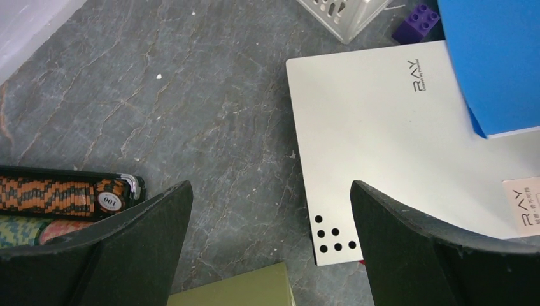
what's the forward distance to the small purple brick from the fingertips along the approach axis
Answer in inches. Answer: 9.8 in
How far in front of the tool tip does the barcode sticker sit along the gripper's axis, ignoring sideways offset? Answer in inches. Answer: 2.9 in
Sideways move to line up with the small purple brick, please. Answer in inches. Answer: 7.1 in right
